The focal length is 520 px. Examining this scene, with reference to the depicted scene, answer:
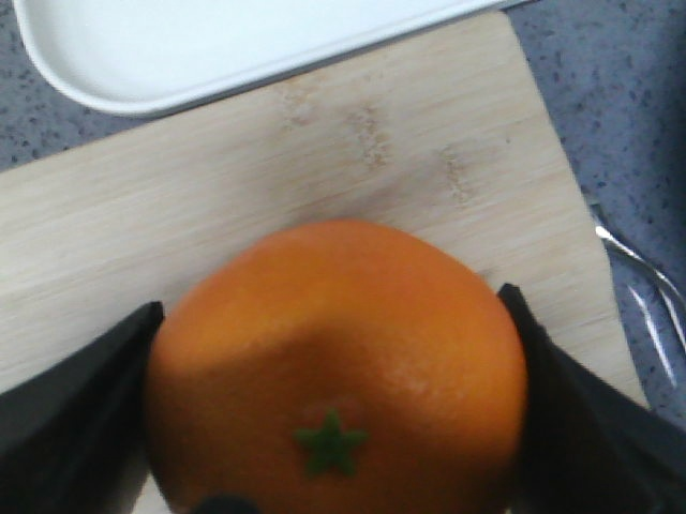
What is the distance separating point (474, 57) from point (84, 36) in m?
0.12

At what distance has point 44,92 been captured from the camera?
0.17 meters

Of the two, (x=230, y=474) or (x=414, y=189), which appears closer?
(x=230, y=474)

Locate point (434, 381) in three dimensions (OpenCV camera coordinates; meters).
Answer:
(0.014, 0.023, 0.080)

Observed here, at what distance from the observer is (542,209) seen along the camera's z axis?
5.98 inches

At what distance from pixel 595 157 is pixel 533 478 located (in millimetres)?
112

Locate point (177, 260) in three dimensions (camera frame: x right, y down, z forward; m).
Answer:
(-0.047, 0.008, 0.149)

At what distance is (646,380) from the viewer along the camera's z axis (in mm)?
154

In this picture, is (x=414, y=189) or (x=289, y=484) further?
(x=414, y=189)

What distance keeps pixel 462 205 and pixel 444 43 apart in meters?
0.05

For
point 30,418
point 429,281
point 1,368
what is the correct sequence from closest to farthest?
1. point 30,418
2. point 429,281
3. point 1,368

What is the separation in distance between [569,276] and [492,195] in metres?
0.03

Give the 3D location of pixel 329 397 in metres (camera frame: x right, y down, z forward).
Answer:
(-0.002, 0.025, 0.079)

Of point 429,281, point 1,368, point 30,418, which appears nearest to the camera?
point 30,418

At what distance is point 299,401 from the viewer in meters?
0.08

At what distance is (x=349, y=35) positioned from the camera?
0.17 metres

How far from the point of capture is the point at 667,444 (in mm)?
68

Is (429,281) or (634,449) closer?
(634,449)

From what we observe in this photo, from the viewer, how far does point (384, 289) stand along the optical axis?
0.282 feet

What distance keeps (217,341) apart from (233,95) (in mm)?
96

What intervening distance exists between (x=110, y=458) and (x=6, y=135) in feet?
0.42

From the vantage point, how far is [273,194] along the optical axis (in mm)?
152

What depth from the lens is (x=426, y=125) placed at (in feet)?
0.51
